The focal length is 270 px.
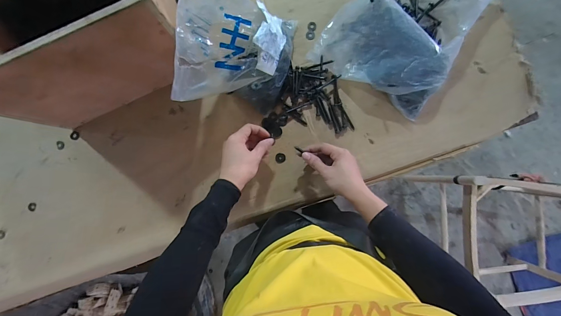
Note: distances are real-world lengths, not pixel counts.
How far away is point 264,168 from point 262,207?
0.080 metres

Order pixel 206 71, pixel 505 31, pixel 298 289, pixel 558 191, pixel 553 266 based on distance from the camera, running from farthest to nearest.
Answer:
1. pixel 553 266
2. pixel 558 191
3. pixel 505 31
4. pixel 206 71
5. pixel 298 289

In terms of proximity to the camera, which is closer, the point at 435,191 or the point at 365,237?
the point at 365,237

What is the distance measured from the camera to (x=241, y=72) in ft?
1.574

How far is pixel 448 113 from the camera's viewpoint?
1.848 ft

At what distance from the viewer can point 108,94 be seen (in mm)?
525

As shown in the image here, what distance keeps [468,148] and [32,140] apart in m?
0.919

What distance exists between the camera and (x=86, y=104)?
1.693 feet

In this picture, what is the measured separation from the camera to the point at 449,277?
0.347 m

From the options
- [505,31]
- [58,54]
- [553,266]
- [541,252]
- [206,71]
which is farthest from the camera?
[553,266]

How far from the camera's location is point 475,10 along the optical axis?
50.0cm

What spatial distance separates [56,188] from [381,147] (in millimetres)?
699

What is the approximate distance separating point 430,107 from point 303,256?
439mm

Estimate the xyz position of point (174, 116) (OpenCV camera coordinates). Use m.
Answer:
(-0.228, -0.088, 0.571)

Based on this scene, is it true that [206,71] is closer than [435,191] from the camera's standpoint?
Yes

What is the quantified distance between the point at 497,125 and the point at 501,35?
0.619ft

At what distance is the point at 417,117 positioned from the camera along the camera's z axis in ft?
1.832

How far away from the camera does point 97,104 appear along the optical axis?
0.534 meters

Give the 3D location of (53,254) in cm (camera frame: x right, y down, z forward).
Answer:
(-48.3, 20.4, 56.3)

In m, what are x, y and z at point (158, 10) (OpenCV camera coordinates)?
(-0.169, -0.204, 0.368)

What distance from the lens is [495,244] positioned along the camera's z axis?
51.02 inches

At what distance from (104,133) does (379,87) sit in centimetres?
59.2
